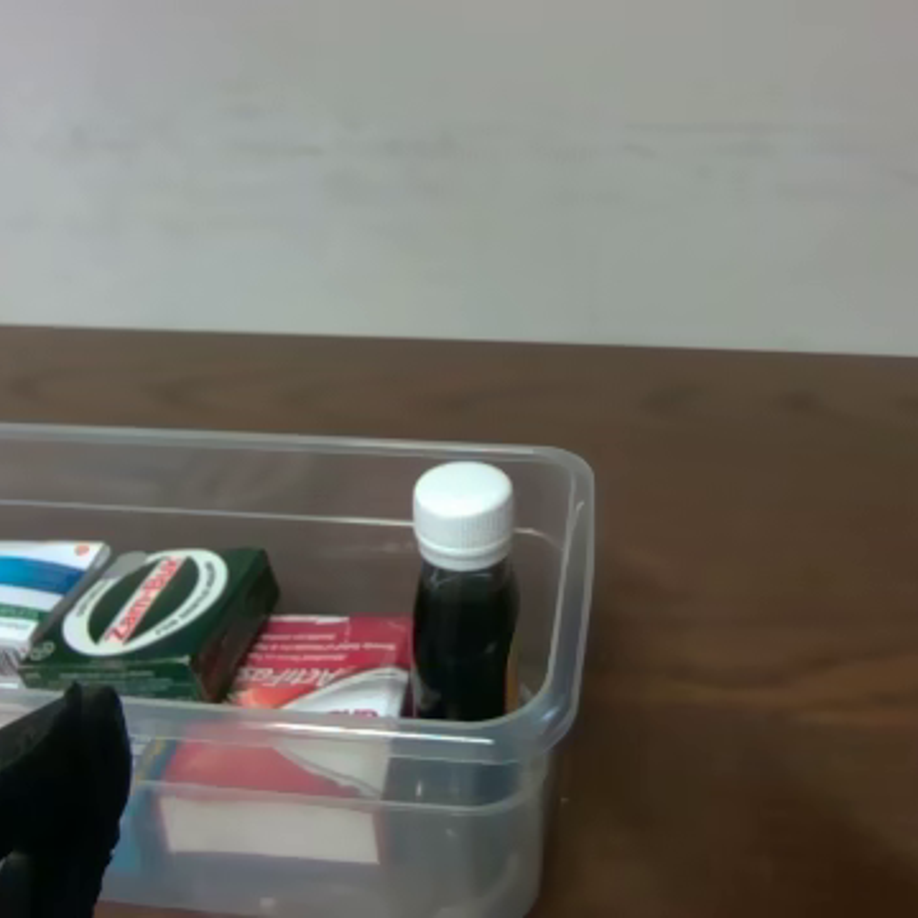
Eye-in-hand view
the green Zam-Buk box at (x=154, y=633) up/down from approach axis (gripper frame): down by 9.5 cm
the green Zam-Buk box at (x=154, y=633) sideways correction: left by 12.6 cm
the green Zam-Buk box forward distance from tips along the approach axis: 14.9 cm
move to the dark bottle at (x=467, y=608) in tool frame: left by 2.1 cm / down by 7.3 cm / forward by 13.4 cm
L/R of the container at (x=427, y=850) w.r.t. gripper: left
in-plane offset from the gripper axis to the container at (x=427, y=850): left by 3.0 cm / down by 12.2 cm
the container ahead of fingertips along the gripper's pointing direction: 8.9 cm
